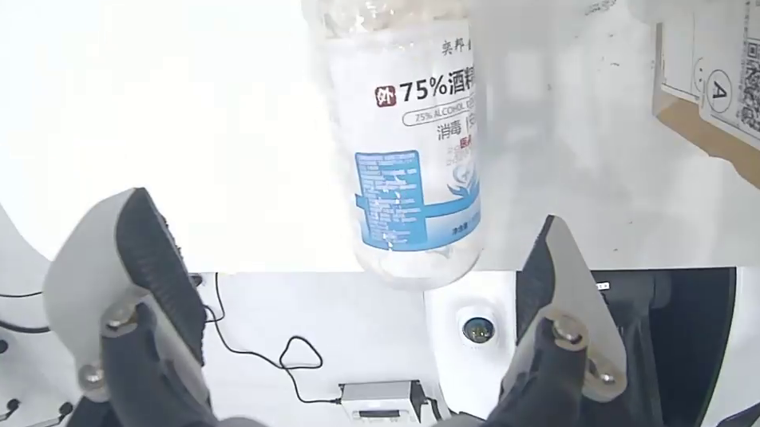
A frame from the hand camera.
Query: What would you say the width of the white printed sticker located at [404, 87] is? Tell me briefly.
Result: It measures about 5.4 centimetres.
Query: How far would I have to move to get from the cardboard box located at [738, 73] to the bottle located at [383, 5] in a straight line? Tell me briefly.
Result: About 11.7 centimetres.
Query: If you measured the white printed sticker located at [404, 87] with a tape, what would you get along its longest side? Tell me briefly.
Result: Probably 8.8 centimetres.
